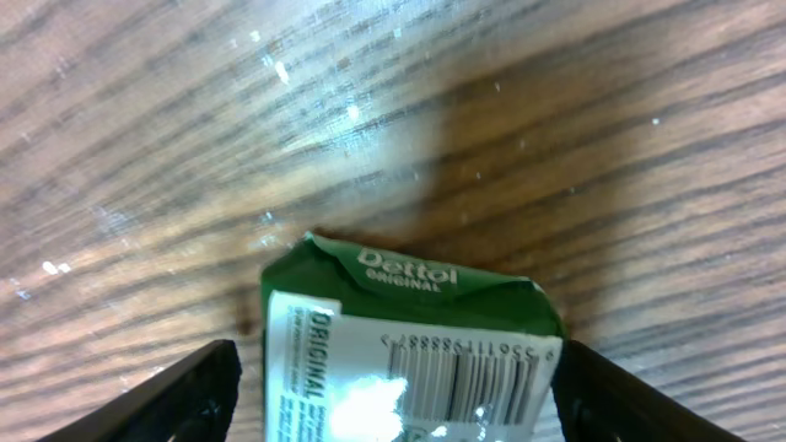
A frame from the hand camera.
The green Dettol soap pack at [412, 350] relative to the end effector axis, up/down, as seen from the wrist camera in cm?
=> 2 cm up
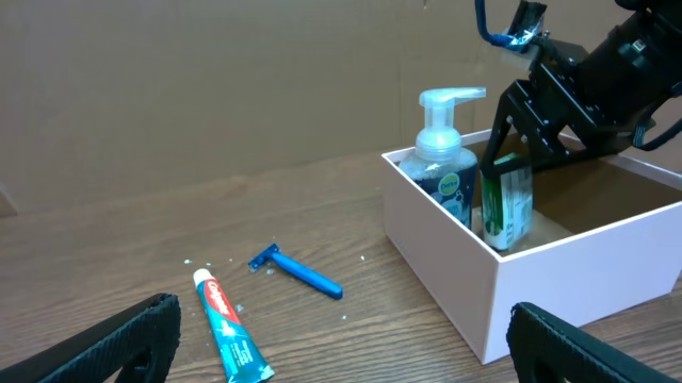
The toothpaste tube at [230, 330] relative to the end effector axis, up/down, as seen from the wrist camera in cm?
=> 16 cm down
